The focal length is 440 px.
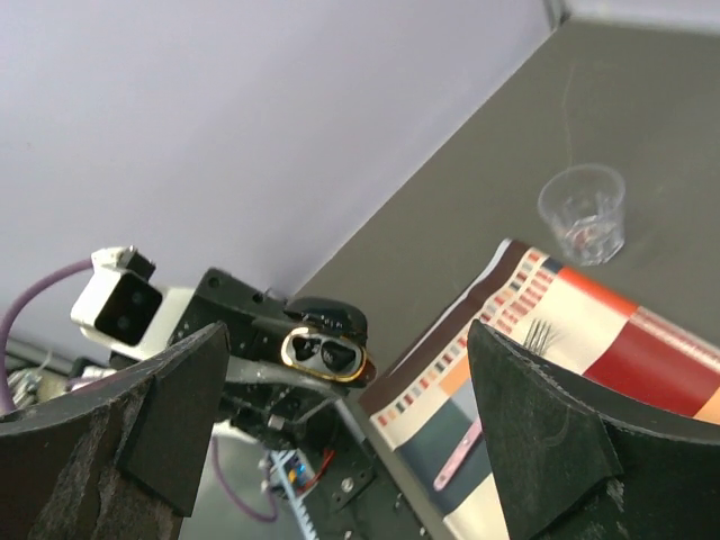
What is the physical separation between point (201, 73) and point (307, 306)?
48.0cm

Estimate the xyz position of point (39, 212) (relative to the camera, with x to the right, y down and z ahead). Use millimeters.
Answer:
(-423, -81, 576)

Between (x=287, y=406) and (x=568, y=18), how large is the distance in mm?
842

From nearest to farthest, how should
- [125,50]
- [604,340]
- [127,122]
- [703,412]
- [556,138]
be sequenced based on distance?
[703,412] → [604,340] → [125,50] → [127,122] → [556,138]

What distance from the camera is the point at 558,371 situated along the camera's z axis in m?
0.101

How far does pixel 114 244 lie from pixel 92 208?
0.203 ft

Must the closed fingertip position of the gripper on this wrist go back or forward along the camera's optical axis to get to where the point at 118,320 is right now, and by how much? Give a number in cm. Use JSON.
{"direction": "forward", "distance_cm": 12.4}

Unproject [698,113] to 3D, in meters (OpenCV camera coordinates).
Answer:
(0.418, -0.198, 0.538)

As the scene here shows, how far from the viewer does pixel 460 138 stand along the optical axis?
74.9cm

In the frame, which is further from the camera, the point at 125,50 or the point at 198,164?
the point at 198,164

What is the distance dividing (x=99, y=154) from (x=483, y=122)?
0.583 m

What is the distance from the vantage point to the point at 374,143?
2.490ft

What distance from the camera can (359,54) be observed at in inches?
26.34

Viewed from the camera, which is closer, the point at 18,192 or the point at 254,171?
the point at 18,192

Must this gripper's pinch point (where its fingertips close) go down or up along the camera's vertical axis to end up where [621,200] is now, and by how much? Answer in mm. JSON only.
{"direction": "up", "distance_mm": 93}

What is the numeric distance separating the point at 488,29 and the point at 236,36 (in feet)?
1.431

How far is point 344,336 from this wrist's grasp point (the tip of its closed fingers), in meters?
0.084

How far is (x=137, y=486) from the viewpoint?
86mm

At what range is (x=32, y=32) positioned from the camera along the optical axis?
0.481 m

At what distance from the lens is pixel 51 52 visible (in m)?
0.496

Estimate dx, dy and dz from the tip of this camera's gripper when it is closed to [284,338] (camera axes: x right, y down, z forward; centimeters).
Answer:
(-4.7, 2.3, 14.6)

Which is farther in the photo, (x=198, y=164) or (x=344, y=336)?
(x=198, y=164)

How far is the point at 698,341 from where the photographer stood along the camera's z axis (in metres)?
0.410

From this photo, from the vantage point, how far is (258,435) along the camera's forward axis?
0.487 m

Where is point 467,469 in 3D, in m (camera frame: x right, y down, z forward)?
(0.115, 0.210, 0.469)

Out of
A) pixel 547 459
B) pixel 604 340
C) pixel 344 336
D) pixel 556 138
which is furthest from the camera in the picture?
pixel 556 138
